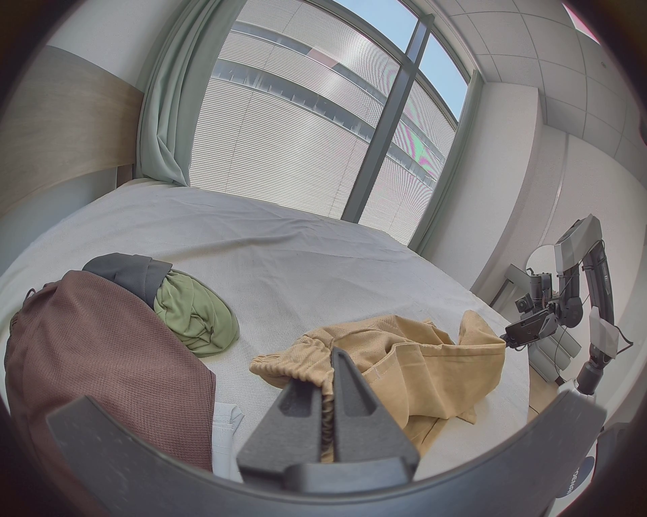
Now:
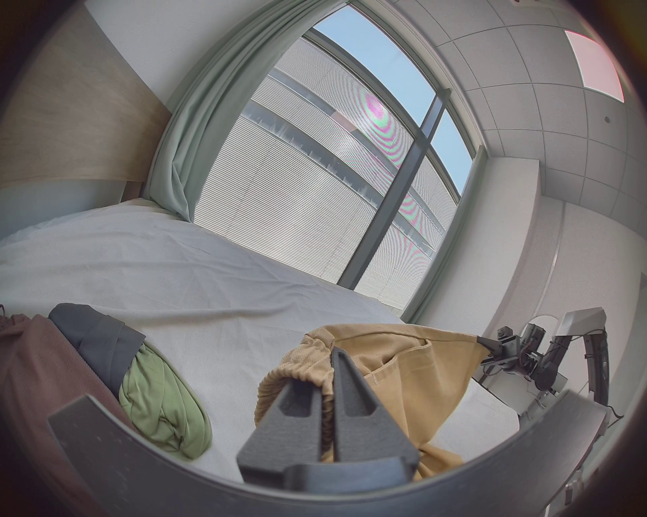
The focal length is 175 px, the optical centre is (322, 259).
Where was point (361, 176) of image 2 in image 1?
[351, 113]
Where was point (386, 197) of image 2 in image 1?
[377, 130]
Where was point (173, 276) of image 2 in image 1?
[185, 225]
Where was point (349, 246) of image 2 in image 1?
[347, 182]
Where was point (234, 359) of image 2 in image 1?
[251, 273]
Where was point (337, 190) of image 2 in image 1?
[326, 127]
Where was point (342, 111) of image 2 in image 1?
[319, 47]
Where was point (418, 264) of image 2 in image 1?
[418, 194]
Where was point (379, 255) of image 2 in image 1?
[378, 187]
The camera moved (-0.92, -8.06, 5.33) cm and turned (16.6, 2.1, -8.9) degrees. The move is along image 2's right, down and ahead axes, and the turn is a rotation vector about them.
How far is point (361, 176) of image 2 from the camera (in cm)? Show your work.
Match in image 1: (351, 113)
Lens distortion: too large to triangulate
Depth ≈ 129.2 cm
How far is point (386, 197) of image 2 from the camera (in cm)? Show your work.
Match in image 1: (377, 130)
Lens distortion: too large to triangulate
Depth ≈ 146.3 cm
